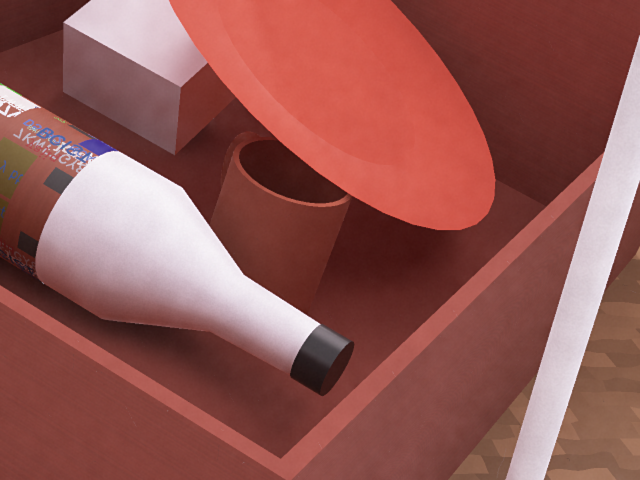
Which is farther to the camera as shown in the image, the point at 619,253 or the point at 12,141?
the point at 619,253

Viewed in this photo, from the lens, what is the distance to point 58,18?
1017 mm

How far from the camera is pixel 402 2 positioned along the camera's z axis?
40.71 inches

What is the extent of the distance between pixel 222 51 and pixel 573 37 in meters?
0.28

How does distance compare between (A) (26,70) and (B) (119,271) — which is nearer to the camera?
(B) (119,271)

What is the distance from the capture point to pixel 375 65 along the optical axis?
951 mm

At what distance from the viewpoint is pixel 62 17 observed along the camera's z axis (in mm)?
1021

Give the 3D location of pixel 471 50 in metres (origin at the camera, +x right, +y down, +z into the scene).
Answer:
(0.101, -0.126, 1.023)

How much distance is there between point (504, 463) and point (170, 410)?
358 mm

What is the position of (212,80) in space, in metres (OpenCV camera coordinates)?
(-0.065, -0.096, 0.928)

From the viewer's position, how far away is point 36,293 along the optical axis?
0.77 metres

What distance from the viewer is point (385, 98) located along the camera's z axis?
36.57 inches

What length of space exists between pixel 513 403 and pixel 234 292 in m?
0.18

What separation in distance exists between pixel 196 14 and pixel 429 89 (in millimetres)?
206

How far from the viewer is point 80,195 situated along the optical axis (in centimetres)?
73.4

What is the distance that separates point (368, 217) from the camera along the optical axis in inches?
37.22

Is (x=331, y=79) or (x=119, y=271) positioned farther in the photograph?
(x=331, y=79)
